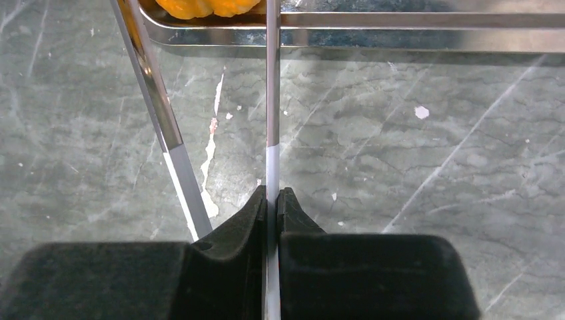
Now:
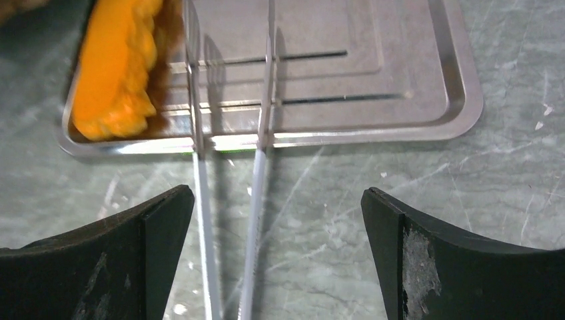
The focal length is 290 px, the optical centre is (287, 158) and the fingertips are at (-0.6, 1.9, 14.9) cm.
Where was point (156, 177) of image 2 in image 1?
[279, 80]
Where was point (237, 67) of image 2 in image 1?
out of view
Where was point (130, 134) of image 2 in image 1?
[239, 12]
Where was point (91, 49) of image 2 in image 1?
out of view
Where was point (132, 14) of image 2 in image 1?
out of view
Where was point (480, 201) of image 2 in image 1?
out of view
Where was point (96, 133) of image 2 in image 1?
[190, 10]
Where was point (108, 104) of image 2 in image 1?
out of view
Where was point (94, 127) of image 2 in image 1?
[188, 2]
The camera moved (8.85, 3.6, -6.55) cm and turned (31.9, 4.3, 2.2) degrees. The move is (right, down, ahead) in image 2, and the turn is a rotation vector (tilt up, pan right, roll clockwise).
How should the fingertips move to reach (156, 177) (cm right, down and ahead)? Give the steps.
Same point in image 1: (279, 80)
Lens distortion: small
Corrected for the turn = (279, 80) rotated by (-31.9, -4.3, -2.2) degrees = (257, 247)
Parallax in x = 257 - 156 = 101 px
Pixels from centre = 257 - 287 = -30 px
Depth = (focal length * move right - pixels from centre * move ahead) / parallax = (290 * 8.85 - (-30) * (-6.55)) / 101 = (2566.5 - 196.5) / 101 = 2370 / 101 = 23.5 cm
Right of the camera = (x - centre x) * depth / focal length = (156 - 287) * 23.5 / 290 = -10.6 cm
Down from the camera = (y - centre y) * depth / focal length = (177 - 158) * 23.5 / 290 = 1.5 cm
Offset = (right, down, depth) - fingertips = (-10.6, 1.5, 23.5) - (-0.6, 1.9, 14.9) = (-10.0, -0.4, 8.6) cm
Is that point where the fingertips would close? no
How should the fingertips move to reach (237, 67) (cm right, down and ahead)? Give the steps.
Same point in image 1: out of view, so can't triangulate
Estimated depth: about 25.7 cm
Right of the camera: about -4.5 cm
Down from the camera: about -8.2 cm
Offset = (right, down, depth) - fingertips = (-4.5, -8.2, 25.7) - (-0.6, 1.9, 14.9) = (-3.9, -10.1, 10.8) cm
Is that point where the fingertips would close? no
